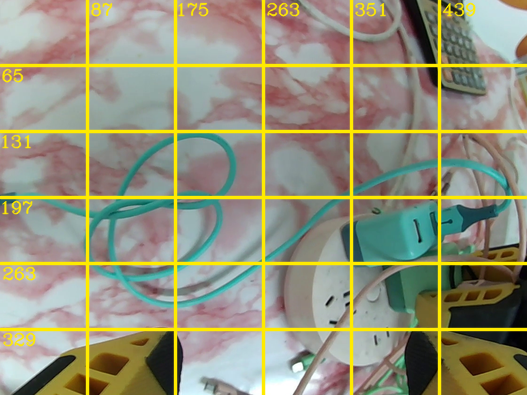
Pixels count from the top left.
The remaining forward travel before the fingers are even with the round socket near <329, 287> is 6.7 centimetres.
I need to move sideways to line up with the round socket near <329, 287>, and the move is 2.9 centimetres to the right.
